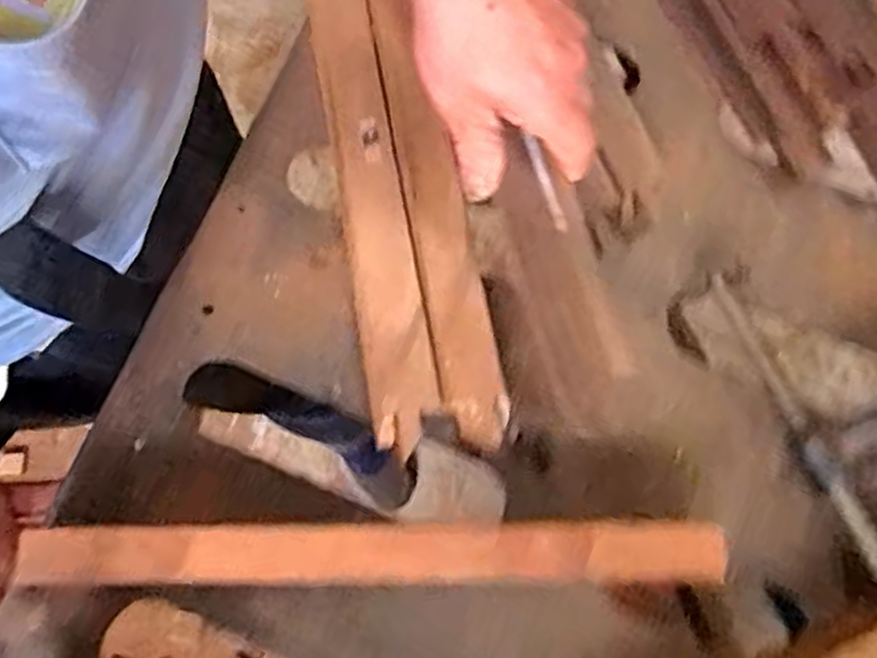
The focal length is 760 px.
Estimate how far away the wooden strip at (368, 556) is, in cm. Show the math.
Edge pixels: (16, 556), (729, 552)
Actual size ~ 35.0 cm
Apparent size = sqrt((729 - 16)**2 + (556 - 552)**2) = 713 px
Depth = focal length * actual size / apparent size = 760 * 35.0 / 713 = 37.3 cm
